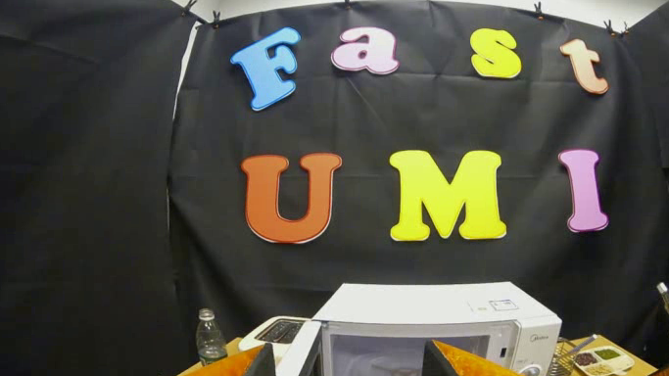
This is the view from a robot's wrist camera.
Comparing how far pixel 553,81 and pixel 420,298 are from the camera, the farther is pixel 553,81.
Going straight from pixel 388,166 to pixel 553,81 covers 68 cm.
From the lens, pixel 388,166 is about 88 cm away.
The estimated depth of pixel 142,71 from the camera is 87 cm.
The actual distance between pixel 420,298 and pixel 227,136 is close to 81 cm.
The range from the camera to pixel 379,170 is 88 cm.
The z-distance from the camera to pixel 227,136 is 99 cm.
